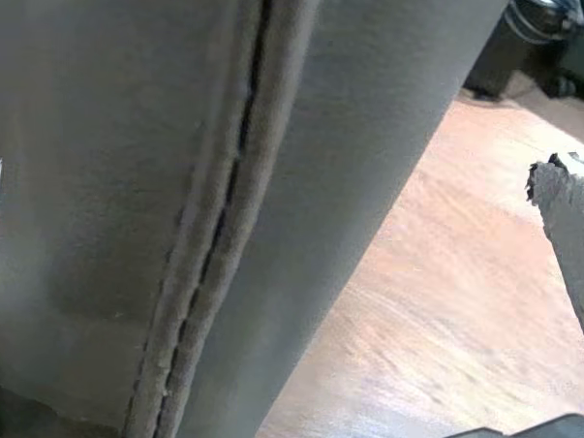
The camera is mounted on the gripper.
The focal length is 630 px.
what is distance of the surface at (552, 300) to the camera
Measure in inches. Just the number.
45.2

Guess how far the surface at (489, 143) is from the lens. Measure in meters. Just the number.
1.418

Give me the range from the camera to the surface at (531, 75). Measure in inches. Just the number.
62.7

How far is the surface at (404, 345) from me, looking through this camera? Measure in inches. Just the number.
39.5

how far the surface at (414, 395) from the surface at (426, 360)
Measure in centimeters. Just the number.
6.8

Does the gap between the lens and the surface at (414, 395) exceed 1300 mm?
No.

